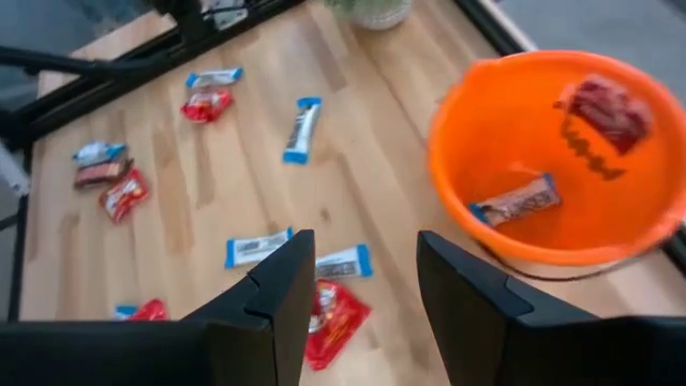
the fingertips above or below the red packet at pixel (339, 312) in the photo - Above.
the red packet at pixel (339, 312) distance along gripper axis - 19 cm.
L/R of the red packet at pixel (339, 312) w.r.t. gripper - Left.
